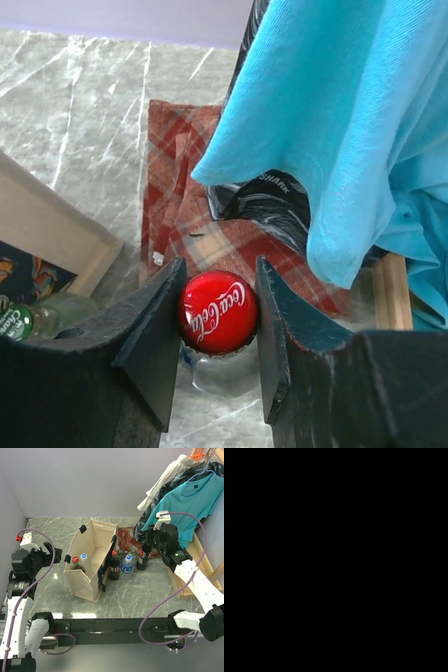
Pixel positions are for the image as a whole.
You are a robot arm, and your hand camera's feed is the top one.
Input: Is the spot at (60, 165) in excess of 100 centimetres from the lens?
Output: No.
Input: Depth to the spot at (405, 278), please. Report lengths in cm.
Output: 34.2 centimetres.
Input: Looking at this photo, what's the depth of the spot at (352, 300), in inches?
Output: 15.2 inches.
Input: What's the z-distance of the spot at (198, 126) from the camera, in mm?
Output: 424 millimetres.
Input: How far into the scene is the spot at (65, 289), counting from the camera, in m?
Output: 0.372 metres.
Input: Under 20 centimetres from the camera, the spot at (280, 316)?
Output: Yes.
